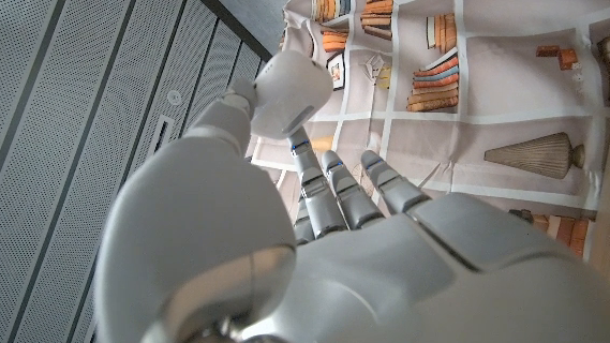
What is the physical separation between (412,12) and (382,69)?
0.188 meters

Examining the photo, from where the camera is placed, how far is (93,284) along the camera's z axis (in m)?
1.125

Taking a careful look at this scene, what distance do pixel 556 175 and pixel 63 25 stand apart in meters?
1.556

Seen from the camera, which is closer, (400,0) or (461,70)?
(461,70)

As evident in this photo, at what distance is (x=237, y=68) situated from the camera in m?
1.558

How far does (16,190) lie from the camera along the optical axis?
87.0 centimetres

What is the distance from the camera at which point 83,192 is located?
1.029 metres

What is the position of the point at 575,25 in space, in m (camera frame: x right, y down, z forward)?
(0.530, -0.265, 0.492)

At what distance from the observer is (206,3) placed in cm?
131.5

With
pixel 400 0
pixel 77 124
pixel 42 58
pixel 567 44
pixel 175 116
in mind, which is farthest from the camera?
pixel 175 116

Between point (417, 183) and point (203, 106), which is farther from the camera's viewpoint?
point (203, 106)

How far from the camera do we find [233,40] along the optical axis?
1495 mm

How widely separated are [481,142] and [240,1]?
1.370m

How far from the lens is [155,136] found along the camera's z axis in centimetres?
122.9

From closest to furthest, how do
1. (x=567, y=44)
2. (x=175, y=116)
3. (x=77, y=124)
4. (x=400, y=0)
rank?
1. (x=567, y=44)
2. (x=400, y=0)
3. (x=77, y=124)
4. (x=175, y=116)

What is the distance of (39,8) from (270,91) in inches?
51.27

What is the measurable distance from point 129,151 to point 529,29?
149.4cm

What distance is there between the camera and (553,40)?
1.645 ft

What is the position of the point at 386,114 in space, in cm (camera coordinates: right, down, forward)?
(20.6, -13.4, 61.6)

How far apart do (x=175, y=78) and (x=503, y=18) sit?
4.433 ft

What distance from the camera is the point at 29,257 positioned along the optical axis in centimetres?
92.9

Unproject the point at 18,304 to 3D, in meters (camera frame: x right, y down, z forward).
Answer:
(-1.171, 0.502, 0.929)

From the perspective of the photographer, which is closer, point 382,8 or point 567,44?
point 567,44
